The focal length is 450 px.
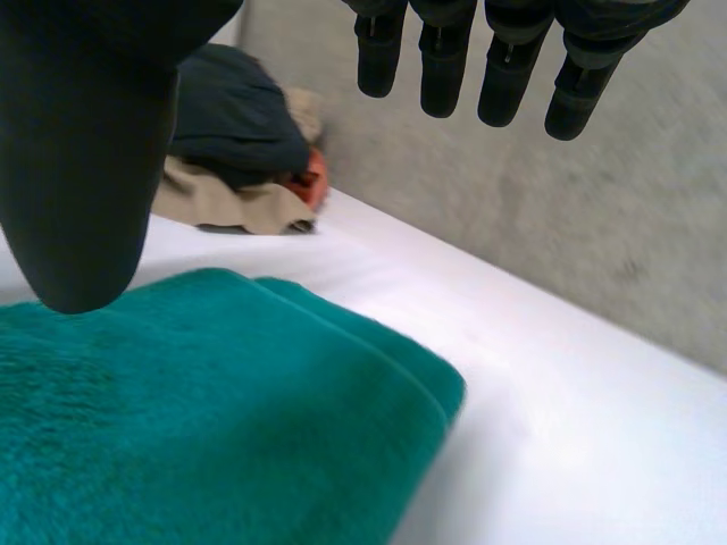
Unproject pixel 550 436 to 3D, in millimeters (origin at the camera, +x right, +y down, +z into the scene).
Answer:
(134, 118, 312)

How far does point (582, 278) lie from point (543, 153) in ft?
0.573

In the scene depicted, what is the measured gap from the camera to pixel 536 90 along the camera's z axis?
0.585 metres

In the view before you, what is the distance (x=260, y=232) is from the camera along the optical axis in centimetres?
48.1

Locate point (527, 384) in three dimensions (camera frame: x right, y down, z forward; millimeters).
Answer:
(138, 95, 367)

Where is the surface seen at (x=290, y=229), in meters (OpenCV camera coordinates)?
(-0.080, -0.045, 0.521)

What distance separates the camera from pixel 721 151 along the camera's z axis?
490mm

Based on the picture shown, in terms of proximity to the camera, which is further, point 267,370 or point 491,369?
point 491,369

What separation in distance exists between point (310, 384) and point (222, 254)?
233mm

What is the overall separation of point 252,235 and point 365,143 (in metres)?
0.345

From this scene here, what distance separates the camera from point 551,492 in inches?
10.31

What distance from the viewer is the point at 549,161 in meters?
0.592

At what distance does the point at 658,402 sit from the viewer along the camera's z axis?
408mm

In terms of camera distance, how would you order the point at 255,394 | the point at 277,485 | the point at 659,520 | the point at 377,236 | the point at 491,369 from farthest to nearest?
the point at 377,236
the point at 491,369
the point at 659,520
the point at 255,394
the point at 277,485

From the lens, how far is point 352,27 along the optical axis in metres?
0.722

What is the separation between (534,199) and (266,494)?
55.4 centimetres

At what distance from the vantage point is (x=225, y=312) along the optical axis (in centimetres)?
25.7

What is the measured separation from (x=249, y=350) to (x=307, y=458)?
0.070 m

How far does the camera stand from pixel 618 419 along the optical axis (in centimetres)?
36.1

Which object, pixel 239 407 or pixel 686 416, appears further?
pixel 686 416

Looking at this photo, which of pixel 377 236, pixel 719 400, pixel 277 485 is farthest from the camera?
pixel 377 236

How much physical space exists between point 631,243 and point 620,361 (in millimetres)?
166

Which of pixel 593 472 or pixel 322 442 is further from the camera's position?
pixel 593 472
